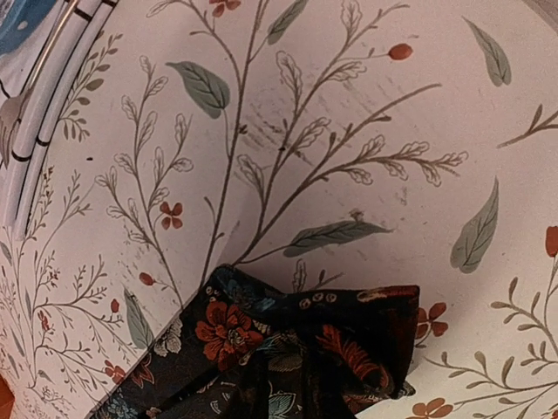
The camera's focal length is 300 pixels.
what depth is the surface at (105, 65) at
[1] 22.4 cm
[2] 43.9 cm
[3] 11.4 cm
3
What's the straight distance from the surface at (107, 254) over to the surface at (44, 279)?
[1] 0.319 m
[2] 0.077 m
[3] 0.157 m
2
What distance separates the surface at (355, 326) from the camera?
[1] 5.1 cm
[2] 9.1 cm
2
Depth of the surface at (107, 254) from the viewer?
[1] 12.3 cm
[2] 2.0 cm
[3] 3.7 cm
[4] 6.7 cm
1
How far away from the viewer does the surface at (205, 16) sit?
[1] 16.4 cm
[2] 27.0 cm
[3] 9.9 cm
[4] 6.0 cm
3
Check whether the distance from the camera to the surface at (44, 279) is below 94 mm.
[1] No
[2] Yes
1
